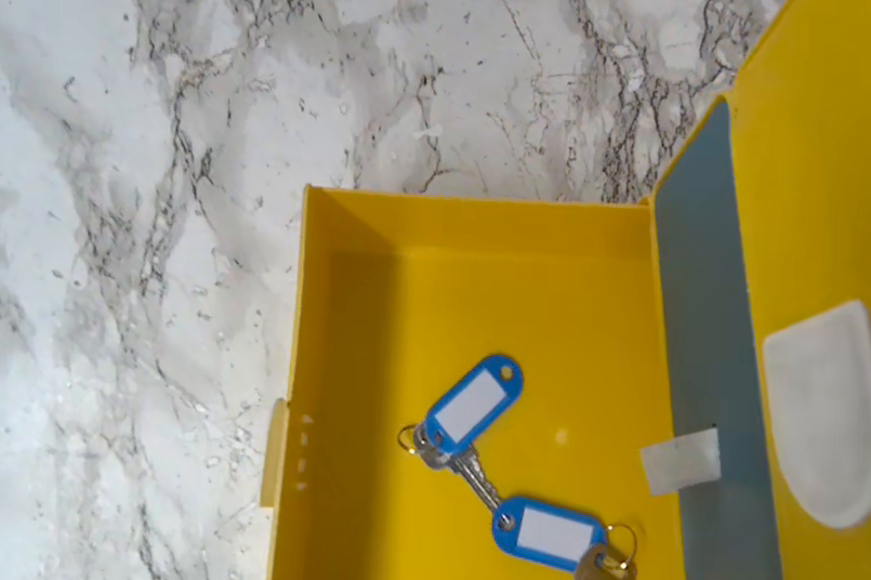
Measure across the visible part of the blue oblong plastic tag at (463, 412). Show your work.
Physical span: about 4.9 cm
Opposite edges: (432, 444), (514, 362)
Apparent span = sqrt((514 - 432)^2 + (444 - 362)^2) = 116 px
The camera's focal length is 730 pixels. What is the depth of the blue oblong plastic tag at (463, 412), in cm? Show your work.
Distance from the camera = focal length * physical span / apparent span = 730 * 4.9 / 116 = 30.8 cm
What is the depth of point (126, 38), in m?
0.356
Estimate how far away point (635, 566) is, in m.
0.303
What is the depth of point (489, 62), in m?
0.373
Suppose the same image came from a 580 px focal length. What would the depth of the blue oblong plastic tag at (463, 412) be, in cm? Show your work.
Distance from the camera = focal length * physical span / apparent span = 580 * 4.9 / 116 = 24.5 cm
